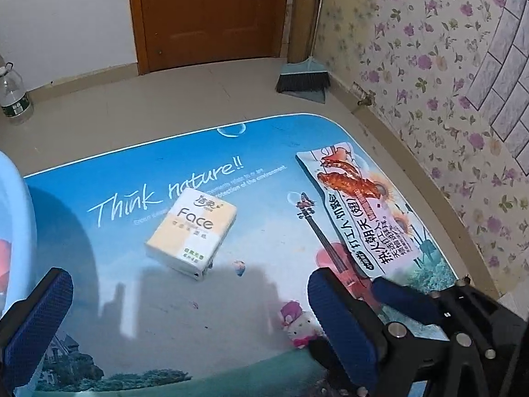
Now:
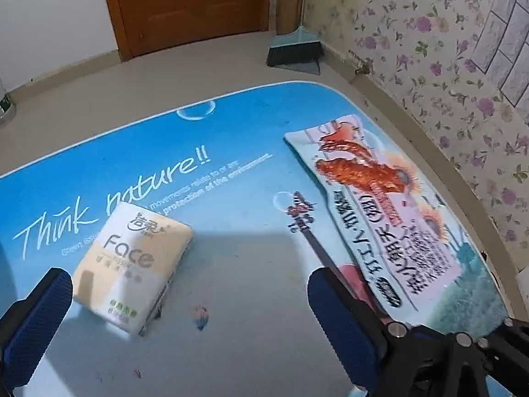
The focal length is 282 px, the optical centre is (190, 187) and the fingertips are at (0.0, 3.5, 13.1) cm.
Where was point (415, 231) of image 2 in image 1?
[385, 224]
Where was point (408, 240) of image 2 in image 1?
[380, 230]
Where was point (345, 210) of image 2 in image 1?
[336, 206]
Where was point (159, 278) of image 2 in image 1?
[217, 237]
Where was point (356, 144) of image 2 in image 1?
[347, 163]
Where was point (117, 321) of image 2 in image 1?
[189, 262]
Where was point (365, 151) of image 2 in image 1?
[353, 169]
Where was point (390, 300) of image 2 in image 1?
[366, 265]
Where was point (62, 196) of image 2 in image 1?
[128, 183]
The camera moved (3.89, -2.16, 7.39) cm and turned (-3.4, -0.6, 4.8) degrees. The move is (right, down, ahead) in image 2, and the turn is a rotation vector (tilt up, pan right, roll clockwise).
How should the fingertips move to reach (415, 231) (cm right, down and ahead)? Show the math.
Same point in image 1: (385, 224)
Lens distortion: too large to triangulate
Depth by eye ≈ 13.5 cm
Right of the camera ≈ 14.3 cm
Down from the camera ≈ 2.8 cm
From the fingertips = (right, down, depth) − fingertips = (14.3, 2.8, 13.5) − (0.0, 3.5, 13.1) = (14.3, -0.7, 0.4) cm
Is that point where the fingertips would close? no
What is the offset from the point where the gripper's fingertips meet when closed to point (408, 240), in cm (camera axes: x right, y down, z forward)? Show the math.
Same point in image 1: (380, 230)
Lens distortion: too large to triangulate
Depth by eye ≈ 13.5 cm
Right of the camera ≈ 13.7 cm
Down from the camera ≈ 3.3 cm
From the fingertips = (right, down, depth) − fingertips = (13.7, 3.3, 13.5) − (0.0, 3.5, 13.1) = (13.7, -0.2, 0.4) cm
Is that point where the fingertips would close? no
